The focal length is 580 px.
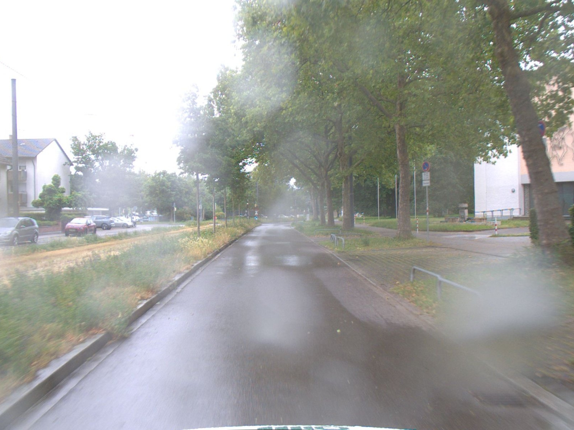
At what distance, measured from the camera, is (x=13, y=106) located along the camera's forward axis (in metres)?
43.2

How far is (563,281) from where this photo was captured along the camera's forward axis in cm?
1075

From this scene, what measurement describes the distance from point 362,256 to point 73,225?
3506 cm

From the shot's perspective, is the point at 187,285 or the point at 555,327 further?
the point at 187,285

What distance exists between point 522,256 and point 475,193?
63359mm

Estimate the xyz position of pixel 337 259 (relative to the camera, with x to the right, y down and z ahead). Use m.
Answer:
(1.61, 1.36, 18.55)

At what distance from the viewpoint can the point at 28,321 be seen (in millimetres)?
6391

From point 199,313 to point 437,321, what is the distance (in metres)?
3.53

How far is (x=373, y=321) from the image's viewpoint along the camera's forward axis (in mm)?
8496

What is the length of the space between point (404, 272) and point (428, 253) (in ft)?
19.7

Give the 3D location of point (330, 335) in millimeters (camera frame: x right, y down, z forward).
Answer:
(545, 1461, 7375)

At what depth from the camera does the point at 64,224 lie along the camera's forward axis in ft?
178

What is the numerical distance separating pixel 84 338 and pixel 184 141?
1819cm

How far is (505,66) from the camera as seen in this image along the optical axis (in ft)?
41.0

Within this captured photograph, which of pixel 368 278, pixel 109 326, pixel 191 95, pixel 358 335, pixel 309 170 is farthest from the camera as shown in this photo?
pixel 309 170

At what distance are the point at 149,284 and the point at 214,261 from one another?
7.76 metres

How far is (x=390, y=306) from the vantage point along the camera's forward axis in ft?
32.0

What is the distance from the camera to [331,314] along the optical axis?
8986 millimetres

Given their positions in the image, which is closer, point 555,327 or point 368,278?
point 555,327

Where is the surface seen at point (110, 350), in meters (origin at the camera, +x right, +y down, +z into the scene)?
(-2.04, 1.50, 6.66)

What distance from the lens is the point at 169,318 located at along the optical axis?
849cm

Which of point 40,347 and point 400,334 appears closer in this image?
point 40,347

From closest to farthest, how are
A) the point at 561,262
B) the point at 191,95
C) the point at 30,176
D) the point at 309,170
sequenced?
the point at 561,262 < the point at 191,95 < the point at 309,170 < the point at 30,176
